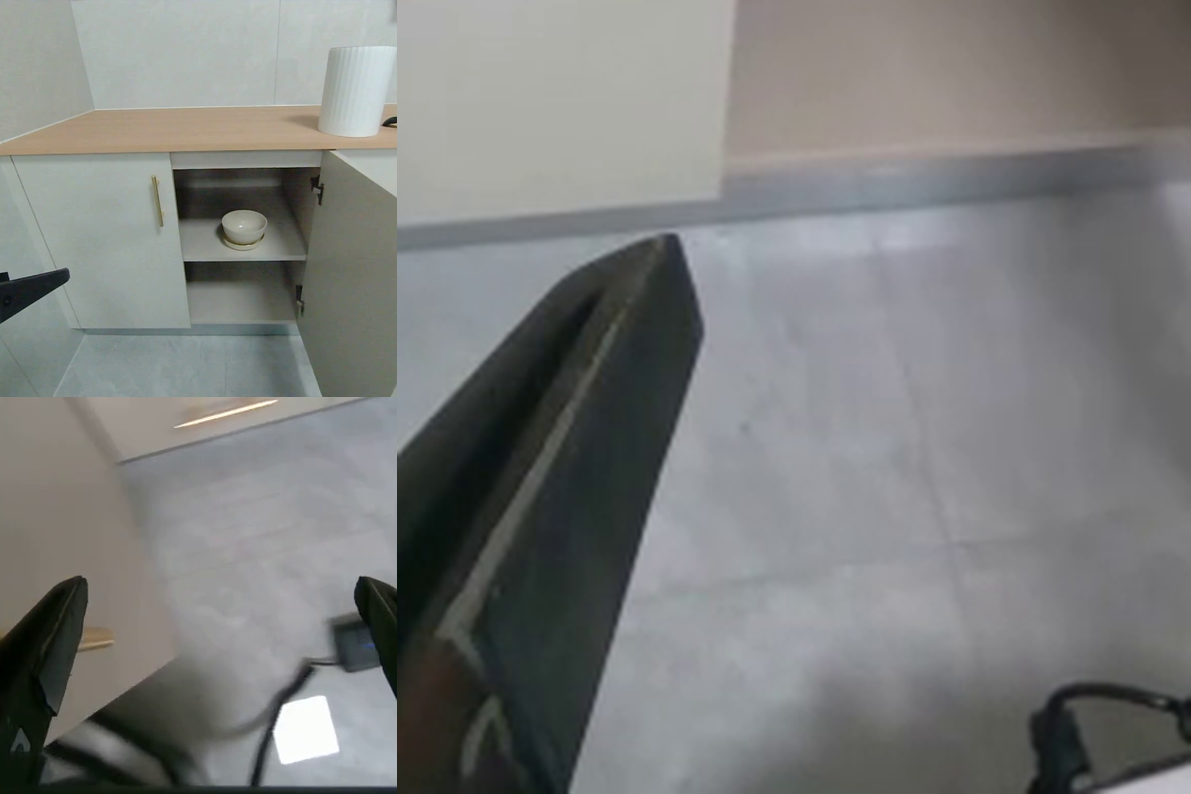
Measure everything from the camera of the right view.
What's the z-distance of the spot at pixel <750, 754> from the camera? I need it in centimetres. Close to 84.9 centimetres.
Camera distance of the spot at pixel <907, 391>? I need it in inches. The camera is 38.0 inches from the spot at pixel <907, 391>.
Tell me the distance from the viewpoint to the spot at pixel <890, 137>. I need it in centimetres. The camera is 90.0 centimetres from the spot at pixel <890, 137>.
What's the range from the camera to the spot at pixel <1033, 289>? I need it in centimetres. That's 100.8 centimetres.
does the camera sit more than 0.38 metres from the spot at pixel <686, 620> Yes.
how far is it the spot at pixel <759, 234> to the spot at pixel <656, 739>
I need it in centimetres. About 36.1 centimetres, straight-line.
